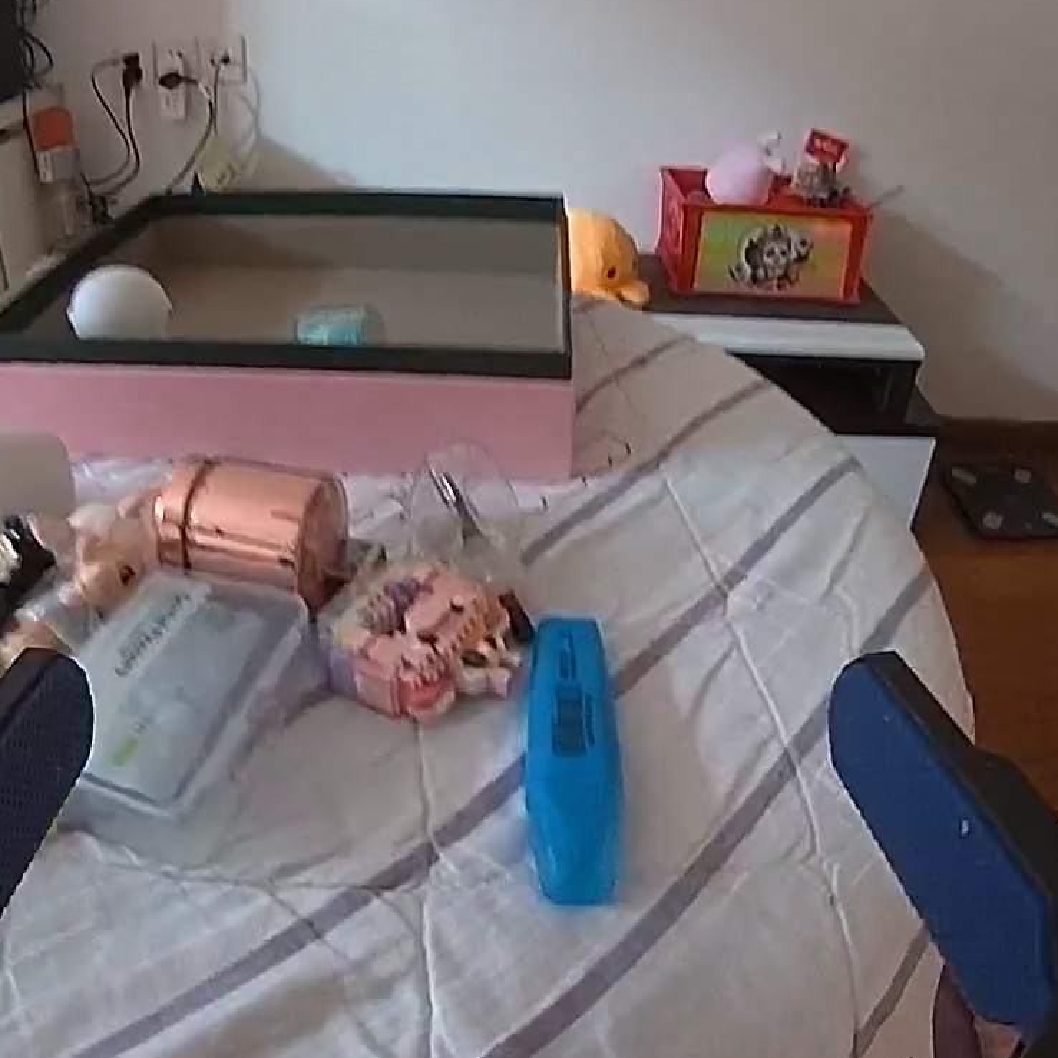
Measuring x from the photo's centre, increasing to the right, is the rose-gold canister's horizontal error negative or positive?
negative
Which side, left or right, should the arm veer to deliberately nudge the rose-gold canister?
left
